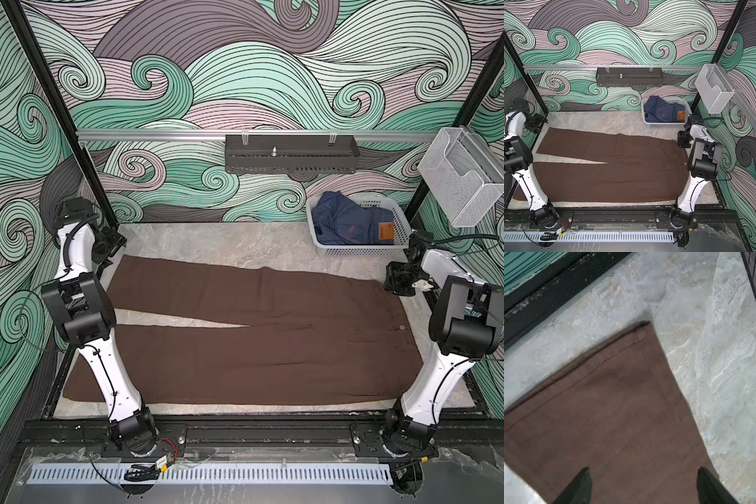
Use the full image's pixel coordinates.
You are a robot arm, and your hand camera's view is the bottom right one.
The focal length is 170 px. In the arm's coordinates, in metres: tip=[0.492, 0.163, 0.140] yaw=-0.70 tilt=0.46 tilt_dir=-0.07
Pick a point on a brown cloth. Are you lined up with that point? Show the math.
Brown cloth: pixel (616, 405)
Where the gripper would land: (604, 401)
Error right in the picture ≈ 0.015 m
Error up in the picture ≈ -0.008 m
Picture right, in the arm's axes = (cos(yaw), sin(yaw)) = (cos(-0.70), sin(-0.70)) = (0.765, -0.644)
Picture up, in the arm's axes = (-sin(yaw), cos(yaw)) = (0.644, 0.765)
Move = error right × picture right + error up × picture up = 0.015 × (0.765, -0.644) + (-0.008) × (0.644, 0.765) = (0.006, -0.016) m
Goal = tip + move = (0.492, 0.163) + (0.006, -0.016) = (0.498, 0.147) m
Length of the move = √(0.006² + (-0.016)²) = 0.017 m
Lined up (within 0.02 m)? 0.017 < 0.02, so yes
